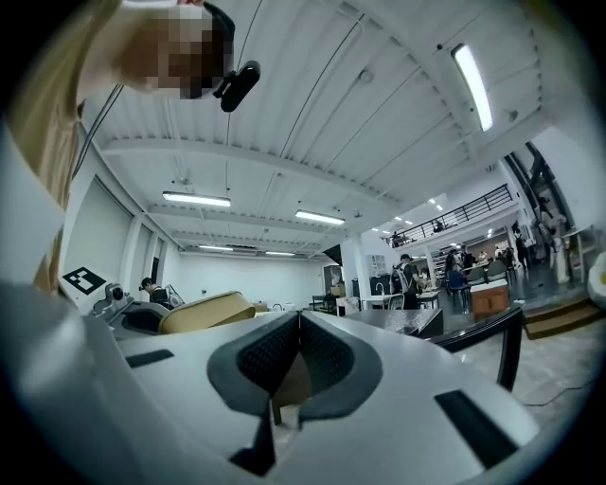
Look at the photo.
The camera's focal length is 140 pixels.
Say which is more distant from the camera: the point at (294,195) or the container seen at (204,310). The point at (294,195)
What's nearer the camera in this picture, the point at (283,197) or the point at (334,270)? The point at (283,197)
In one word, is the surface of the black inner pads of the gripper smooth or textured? Textured
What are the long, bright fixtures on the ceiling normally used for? They are normally used to illuminate the room.
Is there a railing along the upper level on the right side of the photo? Yes, there is.
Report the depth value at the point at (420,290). 2.45 metres
